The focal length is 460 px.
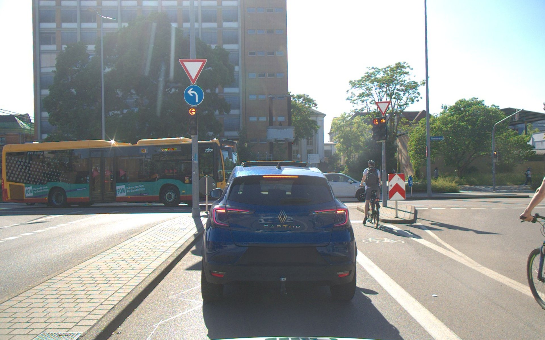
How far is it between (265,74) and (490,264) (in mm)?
74451

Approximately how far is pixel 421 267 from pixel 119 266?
15.2ft

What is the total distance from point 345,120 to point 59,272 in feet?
245

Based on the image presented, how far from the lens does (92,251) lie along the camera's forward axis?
880 cm

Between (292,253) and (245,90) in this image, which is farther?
(245,90)

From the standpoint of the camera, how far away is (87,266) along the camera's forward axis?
665 cm

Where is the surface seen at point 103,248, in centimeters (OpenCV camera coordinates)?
(-339, 152, 894)

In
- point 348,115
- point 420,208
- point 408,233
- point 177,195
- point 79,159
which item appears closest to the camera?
point 408,233

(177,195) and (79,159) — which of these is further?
(79,159)

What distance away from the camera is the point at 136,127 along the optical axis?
4904cm

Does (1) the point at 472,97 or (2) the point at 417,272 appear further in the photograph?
(1) the point at 472,97

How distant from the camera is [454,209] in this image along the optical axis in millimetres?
16464

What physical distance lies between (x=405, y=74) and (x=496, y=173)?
90.6 ft

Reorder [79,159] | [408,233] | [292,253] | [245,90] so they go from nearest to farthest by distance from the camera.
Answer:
1. [292,253]
2. [408,233]
3. [79,159]
4. [245,90]

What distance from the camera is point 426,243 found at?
31.3 feet

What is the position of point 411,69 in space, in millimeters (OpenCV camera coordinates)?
(20473, -14121, 69584)

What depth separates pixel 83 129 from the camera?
54479 millimetres

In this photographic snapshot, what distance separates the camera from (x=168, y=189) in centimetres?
2111

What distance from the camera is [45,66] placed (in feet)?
256

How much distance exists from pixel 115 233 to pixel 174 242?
2.98 m

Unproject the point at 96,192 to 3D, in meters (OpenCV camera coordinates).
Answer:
(-8.62, 1.15, 21.89)

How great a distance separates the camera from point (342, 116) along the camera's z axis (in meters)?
79.7

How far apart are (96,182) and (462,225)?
652 inches
